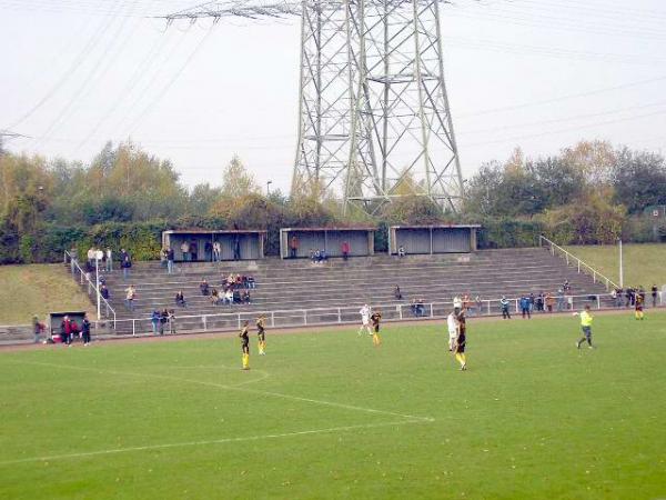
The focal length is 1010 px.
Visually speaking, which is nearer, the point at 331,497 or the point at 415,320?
the point at 331,497

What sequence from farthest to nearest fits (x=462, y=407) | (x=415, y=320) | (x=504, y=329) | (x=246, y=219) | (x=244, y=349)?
1. (x=246, y=219)
2. (x=415, y=320)
3. (x=504, y=329)
4. (x=244, y=349)
5. (x=462, y=407)

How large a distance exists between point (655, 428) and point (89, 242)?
5399 centimetres

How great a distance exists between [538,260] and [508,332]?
34.5 meters

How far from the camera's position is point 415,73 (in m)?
78.2

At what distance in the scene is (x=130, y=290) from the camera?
192ft

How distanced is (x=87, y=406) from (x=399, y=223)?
54.4m

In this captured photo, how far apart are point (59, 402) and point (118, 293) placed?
3570cm

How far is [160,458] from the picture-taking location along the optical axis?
1777 centimetres

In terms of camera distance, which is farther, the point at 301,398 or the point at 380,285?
the point at 380,285

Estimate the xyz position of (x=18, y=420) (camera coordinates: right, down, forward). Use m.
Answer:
(-7.15, 3.87, 22.97)

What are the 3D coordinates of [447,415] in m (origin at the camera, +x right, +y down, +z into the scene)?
(2.42, 3.47, 21.31)

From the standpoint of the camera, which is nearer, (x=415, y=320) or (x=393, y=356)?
(x=393, y=356)

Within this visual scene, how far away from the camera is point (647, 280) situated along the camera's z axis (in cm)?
7650

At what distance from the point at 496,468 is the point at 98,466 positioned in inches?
266

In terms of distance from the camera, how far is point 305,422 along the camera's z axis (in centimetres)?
2109

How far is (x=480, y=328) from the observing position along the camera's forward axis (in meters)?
48.9

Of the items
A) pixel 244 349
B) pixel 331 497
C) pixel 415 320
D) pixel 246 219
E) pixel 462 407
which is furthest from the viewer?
pixel 246 219

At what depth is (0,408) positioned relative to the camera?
25.1 m

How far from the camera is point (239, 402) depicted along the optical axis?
24.6m

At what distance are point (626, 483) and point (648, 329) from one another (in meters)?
30.3

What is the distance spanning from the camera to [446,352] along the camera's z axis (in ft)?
118

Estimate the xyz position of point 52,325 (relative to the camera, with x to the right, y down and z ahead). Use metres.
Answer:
(-14.06, 3.76, 50.72)
